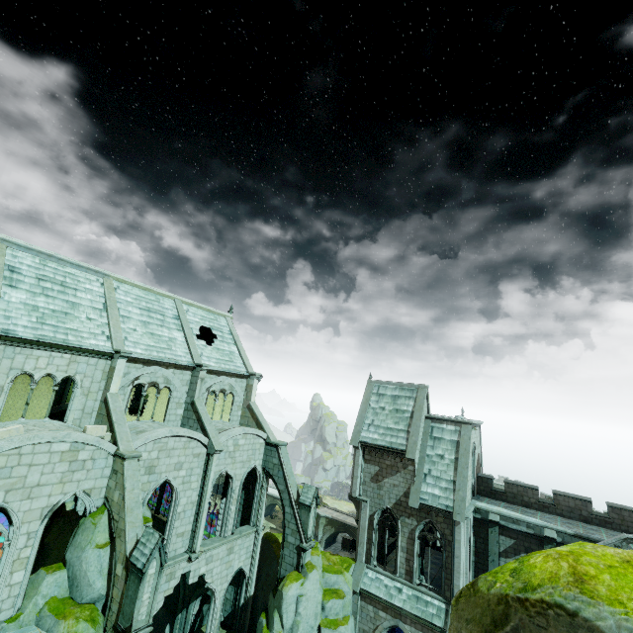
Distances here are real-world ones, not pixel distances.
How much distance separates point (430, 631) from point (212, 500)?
44.6 meters

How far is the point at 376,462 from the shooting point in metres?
25.9

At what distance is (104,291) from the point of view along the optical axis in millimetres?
22344

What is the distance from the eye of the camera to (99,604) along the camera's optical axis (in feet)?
46.1

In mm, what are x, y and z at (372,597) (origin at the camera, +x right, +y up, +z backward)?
(3997, -20129, -22641)

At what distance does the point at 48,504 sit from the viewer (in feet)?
46.2

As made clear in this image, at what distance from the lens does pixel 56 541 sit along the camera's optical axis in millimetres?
24922

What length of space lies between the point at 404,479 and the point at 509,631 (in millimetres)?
22457

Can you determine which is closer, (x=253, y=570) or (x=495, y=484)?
(x=253, y=570)

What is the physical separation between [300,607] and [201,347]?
19.1 meters

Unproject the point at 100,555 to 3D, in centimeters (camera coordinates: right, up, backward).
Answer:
(-979, -1082, -1434)

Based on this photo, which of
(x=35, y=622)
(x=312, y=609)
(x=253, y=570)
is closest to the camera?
(x=35, y=622)

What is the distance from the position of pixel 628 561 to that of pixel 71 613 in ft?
62.9

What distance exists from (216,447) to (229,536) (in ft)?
23.3

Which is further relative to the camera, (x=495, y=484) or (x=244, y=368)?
(x=495, y=484)

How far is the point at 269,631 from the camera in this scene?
64.3ft

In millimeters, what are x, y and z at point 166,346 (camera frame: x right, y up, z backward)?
(-11067, -2228, -23375)

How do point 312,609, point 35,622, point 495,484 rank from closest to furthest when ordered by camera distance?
point 35,622
point 312,609
point 495,484

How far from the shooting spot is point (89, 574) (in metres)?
14.0

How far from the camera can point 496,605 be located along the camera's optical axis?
4.35 meters

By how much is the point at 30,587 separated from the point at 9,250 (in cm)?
1753

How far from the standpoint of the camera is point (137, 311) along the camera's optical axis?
2364 centimetres
